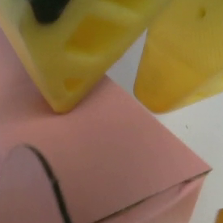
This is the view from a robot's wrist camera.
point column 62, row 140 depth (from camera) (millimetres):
83
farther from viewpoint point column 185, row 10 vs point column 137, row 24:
point column 185, row 10
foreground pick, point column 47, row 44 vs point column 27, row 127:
point column 47, row 44
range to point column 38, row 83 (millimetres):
78
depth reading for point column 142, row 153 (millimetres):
84
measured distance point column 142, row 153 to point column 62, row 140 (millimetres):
21
